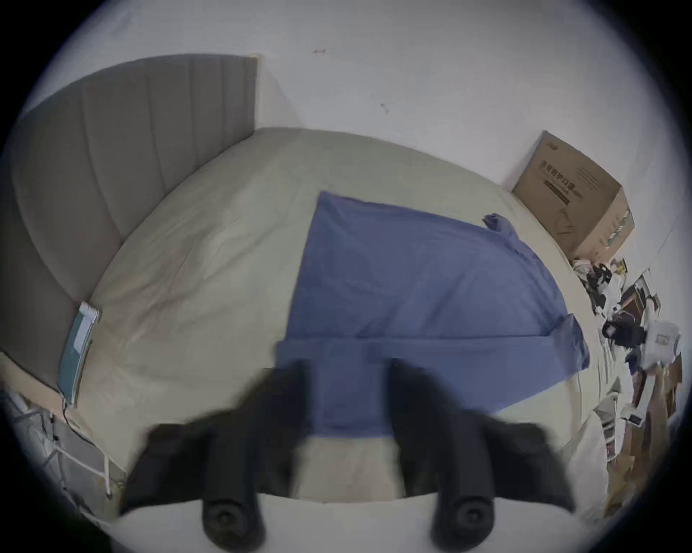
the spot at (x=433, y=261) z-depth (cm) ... 32.0
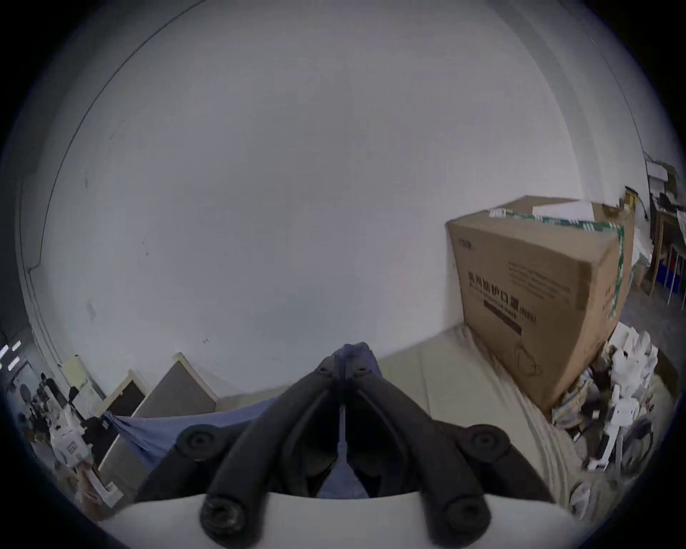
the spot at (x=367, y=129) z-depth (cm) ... 60.1
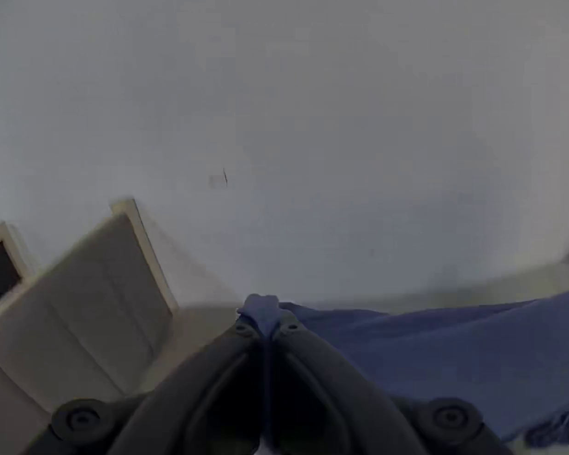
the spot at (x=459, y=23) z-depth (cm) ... 35.0
